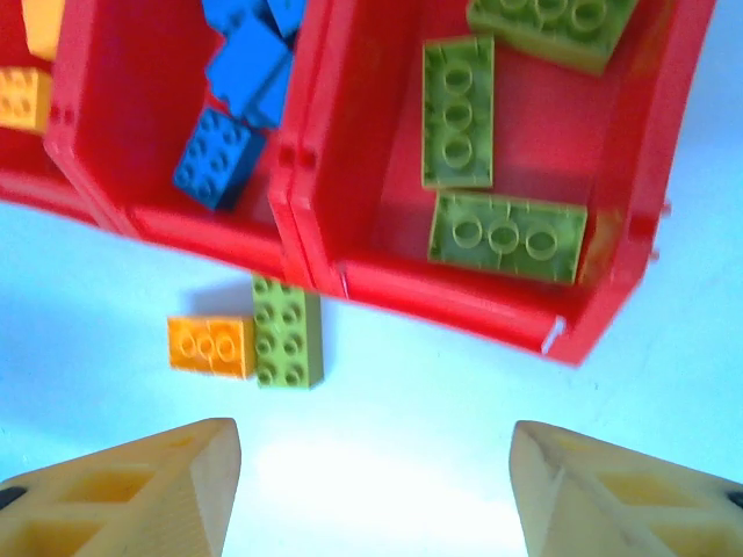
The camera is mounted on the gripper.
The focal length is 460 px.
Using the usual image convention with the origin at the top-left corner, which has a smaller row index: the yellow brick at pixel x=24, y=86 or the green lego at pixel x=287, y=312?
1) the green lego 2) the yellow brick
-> 2
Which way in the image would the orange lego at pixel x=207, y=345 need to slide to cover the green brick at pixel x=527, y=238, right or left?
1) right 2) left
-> 1
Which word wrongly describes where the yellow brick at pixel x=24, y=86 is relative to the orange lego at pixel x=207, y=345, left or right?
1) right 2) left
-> 1
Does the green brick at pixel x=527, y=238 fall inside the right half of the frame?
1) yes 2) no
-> 1
